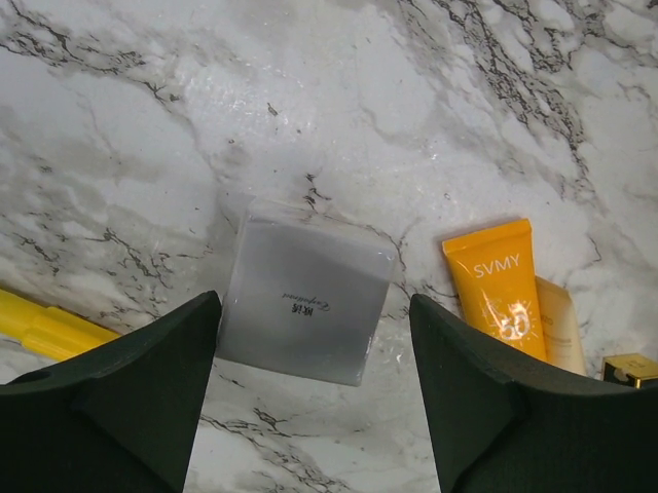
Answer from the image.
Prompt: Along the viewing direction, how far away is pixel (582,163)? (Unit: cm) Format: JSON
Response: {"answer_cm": 19.9}

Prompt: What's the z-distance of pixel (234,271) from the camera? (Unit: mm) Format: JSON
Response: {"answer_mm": 138}

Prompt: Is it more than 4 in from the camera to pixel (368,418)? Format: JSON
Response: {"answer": true}

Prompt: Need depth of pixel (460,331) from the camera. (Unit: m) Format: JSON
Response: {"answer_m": 0.105}

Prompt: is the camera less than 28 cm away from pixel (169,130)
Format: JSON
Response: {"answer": true}

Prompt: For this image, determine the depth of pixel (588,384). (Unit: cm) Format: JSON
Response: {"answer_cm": 6.9}

